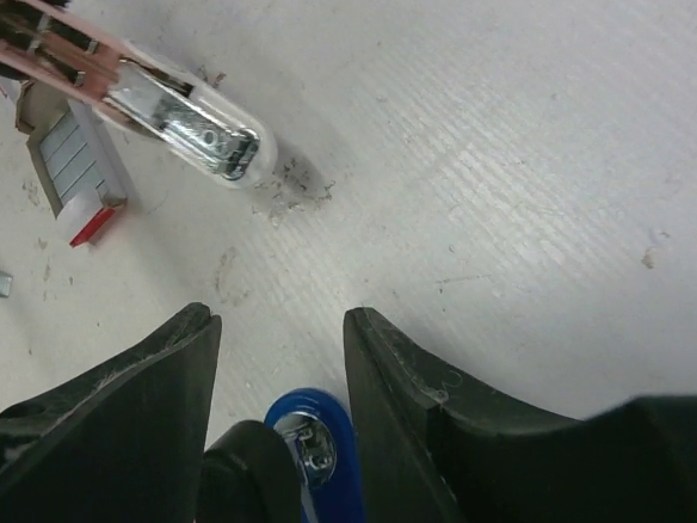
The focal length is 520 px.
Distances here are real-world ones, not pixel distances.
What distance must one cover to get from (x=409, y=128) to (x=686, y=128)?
0.085 m

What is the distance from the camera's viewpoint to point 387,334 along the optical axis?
11.7cm

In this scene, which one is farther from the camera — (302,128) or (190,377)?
(302,128)

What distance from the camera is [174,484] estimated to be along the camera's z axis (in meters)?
0.095

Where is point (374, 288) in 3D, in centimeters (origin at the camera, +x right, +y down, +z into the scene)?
(0.9, 1.0, 19.8)

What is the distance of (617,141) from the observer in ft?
0.562

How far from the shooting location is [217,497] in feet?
0.470

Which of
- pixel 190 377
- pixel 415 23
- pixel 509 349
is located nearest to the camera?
pixel 190 377

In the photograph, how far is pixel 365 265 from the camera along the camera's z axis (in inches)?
7.86

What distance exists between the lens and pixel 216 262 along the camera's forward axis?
22.6cm

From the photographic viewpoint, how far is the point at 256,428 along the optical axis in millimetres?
160

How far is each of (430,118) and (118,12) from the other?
0.186 meters

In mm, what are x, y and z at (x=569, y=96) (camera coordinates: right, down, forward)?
(72, -54, 178)

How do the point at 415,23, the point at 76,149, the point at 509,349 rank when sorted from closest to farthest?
1. the point at 509,349
2. the point at 415,23
3. the point at 76,149

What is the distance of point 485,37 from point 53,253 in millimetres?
237

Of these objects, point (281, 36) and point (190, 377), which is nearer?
point (190, 377)

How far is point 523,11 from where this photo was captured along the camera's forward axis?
185mm

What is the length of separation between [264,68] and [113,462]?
19.7cm

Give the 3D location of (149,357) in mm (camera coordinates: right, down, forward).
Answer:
(-38, 18, 96)

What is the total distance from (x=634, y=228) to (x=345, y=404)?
4.46 inches

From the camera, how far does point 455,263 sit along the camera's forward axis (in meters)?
0.187

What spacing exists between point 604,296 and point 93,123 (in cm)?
24.9
